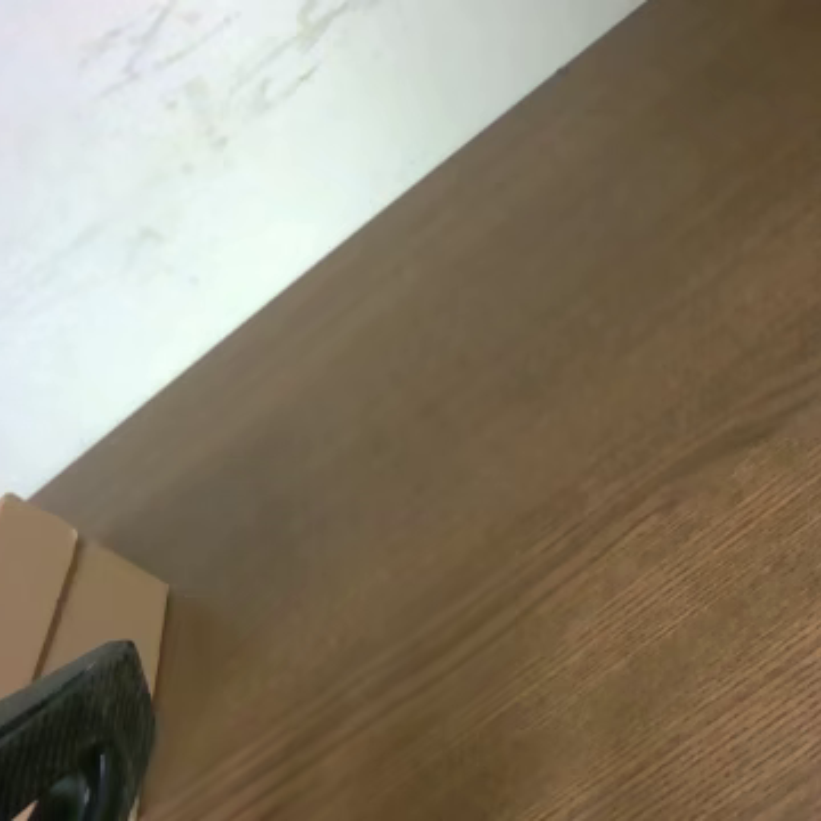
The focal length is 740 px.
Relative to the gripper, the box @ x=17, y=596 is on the left.
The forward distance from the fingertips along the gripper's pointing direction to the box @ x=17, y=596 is 0.189 metres.
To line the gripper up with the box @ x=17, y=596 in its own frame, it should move 0.221 metres to the left and 0.141 metres down.
